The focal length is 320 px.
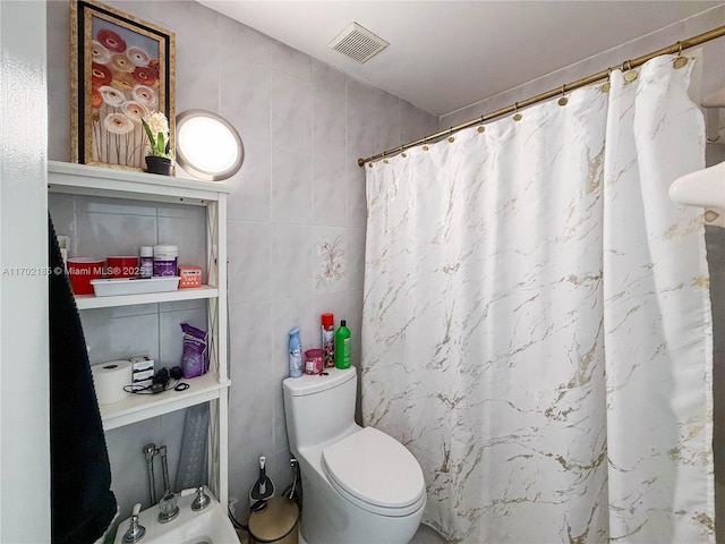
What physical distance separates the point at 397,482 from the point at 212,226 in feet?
3.78

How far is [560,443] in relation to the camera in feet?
3.59

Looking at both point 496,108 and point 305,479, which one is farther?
point 496,108

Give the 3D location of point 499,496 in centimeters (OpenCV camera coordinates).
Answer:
(55, 90, 127)

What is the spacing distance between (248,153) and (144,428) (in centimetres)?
112

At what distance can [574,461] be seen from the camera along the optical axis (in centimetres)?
107

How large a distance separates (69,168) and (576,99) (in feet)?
4.82

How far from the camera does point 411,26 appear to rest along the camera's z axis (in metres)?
1.32

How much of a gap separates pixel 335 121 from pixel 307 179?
1.22 feet

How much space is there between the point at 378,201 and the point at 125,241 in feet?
3.63

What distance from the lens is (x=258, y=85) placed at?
1.37 m

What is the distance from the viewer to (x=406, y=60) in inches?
61.0

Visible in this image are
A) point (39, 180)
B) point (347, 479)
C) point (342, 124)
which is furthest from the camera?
point (342, 124)

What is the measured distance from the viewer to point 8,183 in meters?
0.36

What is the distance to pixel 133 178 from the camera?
35.3 inches

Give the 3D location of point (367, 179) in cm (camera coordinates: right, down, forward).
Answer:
(3, -50, 173)

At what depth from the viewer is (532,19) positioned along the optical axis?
50.8 inches

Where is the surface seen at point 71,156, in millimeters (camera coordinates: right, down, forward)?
(-888, -352, 968)

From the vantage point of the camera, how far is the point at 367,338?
5.60 ft

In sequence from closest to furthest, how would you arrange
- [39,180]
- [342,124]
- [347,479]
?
1. [39,180]
2. [347,479]
3. [342,124]

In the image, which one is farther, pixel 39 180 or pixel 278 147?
pixel 278 147

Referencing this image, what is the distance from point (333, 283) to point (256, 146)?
0.74m

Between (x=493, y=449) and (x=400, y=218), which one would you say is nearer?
(x=493, y=449)
